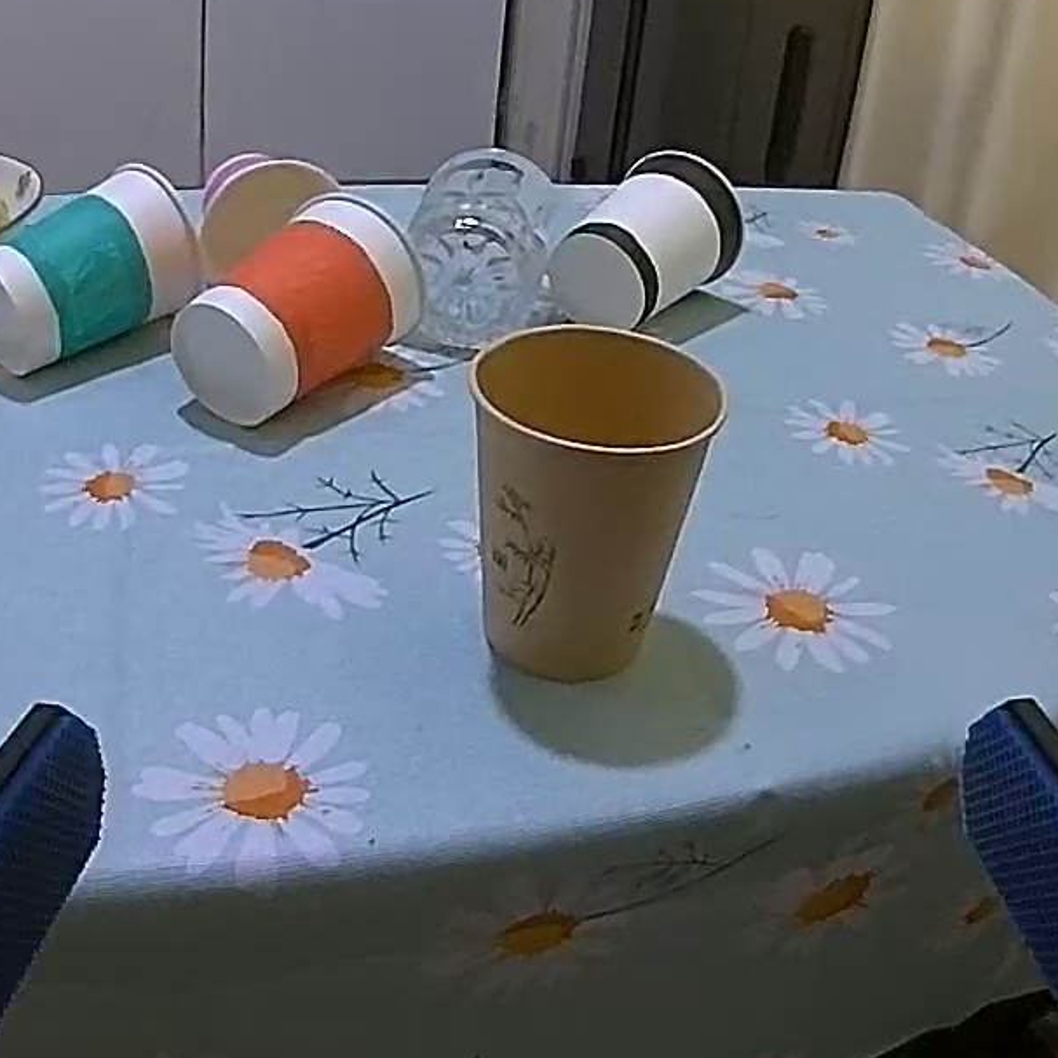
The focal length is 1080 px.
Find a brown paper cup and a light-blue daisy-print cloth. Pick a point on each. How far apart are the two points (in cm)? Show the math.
Brown paper cup: at (548, 497), depth ≈ 27.7 cm
Light-blue daisy-print cloth: at (403, 914), depth ≈ 25.8 cm
Gap in the image plane ≈ 11.5 cm
Depth gap = 27.7 - 25.8 = 1.9 cm
Straight-line distance = sqrt(gap in the image plane^2 + depth gap^2) = sqrt(11.5^2 + 1.9^2) = 11.7 cm
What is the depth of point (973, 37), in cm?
126.2
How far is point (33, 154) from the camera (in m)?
1.605
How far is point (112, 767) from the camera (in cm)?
26.1
